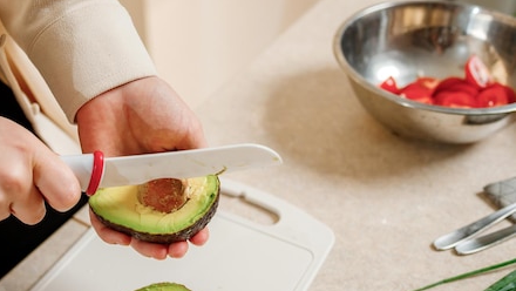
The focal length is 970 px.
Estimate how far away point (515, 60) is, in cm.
102.6
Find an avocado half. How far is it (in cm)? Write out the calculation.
Location: (158, 208)
Edge pixels: (94, 212), (217, 203)
Apparent size = √((217 − 94)² + (212 − 203)²) = 123 px
Actual size ≈ 10.3 cm
Distance = focal length × actual size / apparent size = 970 × 10.3 / 123 = 81.2 cm
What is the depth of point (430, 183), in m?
0.943
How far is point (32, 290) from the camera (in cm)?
85.2
